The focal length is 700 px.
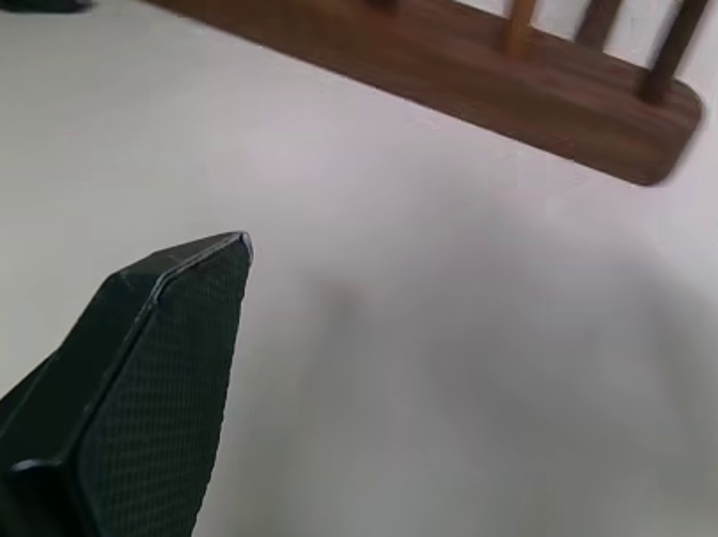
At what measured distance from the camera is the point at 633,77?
159 millimetres

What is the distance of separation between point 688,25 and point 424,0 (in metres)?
0.064

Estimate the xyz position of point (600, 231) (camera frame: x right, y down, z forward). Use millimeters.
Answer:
(55, -9, 157)

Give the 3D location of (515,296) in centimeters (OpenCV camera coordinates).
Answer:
(3.2, 0.6, 14.4)

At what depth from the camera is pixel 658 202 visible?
0.534 feet

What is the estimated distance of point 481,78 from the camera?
0.163 m

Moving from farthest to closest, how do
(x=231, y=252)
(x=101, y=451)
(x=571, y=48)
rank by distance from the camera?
(x=571, y=48) → (x=231, y=252) → (x=101, y=451)

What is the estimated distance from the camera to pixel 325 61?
0.182m

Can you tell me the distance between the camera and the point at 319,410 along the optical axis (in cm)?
12.6

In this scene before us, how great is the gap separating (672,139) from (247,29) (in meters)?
0.113

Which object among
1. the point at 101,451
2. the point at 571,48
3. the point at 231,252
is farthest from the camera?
the point at 571,48

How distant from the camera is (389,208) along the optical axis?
0.158 metres

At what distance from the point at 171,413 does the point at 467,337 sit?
73 millimetres

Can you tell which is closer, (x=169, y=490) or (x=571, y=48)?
(x=169, y=490)

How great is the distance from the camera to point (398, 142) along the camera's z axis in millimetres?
171

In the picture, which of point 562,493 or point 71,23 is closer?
point 562,493

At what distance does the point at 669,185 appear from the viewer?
0.545ft

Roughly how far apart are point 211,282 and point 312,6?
106 millimetres

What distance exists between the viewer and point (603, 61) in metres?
0.162

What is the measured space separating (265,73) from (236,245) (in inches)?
3.80

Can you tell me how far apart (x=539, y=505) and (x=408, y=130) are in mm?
95

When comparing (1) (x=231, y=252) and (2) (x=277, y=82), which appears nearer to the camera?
(1) (x=231, y=252)

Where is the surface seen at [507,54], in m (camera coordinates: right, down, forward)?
(0.035, -0.051, 0.161)
